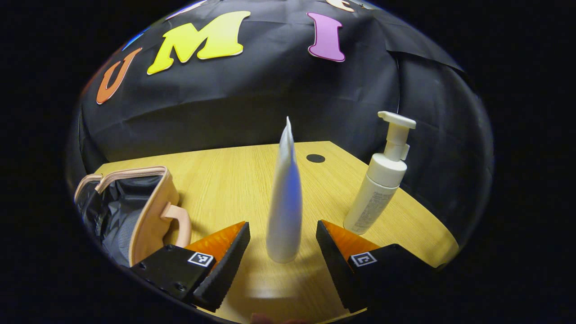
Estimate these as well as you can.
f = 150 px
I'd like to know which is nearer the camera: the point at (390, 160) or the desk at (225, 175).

point at (390, 160)

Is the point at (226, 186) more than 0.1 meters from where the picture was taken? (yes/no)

yes

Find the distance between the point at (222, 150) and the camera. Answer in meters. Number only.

0.392

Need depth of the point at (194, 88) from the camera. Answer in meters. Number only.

0.280

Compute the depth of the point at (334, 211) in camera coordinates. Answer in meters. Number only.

0.204

